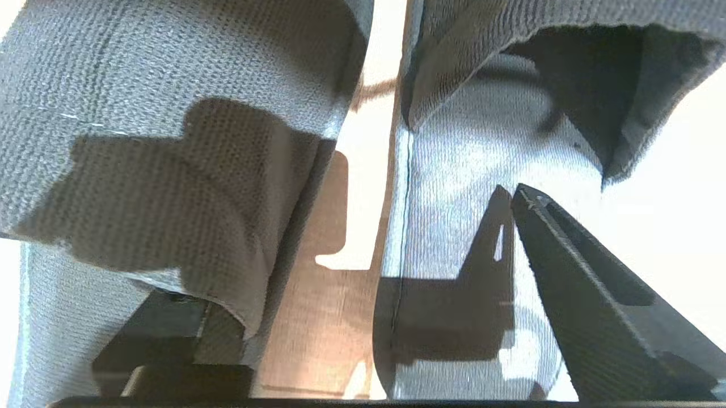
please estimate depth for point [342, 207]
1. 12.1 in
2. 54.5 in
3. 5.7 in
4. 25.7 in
3
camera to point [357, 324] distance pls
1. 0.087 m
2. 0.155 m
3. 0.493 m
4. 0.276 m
2
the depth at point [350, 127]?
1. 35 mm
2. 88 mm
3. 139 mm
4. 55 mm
3
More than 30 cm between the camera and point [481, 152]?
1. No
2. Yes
1
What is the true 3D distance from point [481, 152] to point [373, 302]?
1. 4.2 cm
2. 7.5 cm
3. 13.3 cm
2
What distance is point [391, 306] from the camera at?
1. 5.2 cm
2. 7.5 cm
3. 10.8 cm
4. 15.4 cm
4
